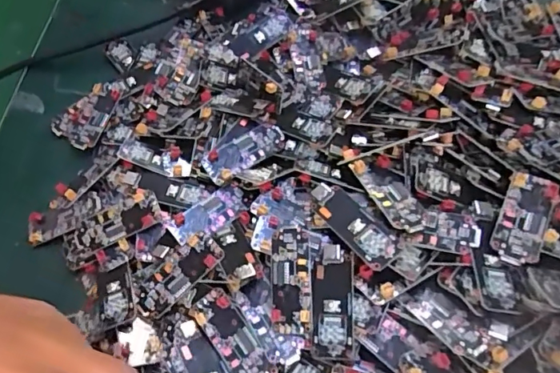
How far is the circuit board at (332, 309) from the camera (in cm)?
23.4
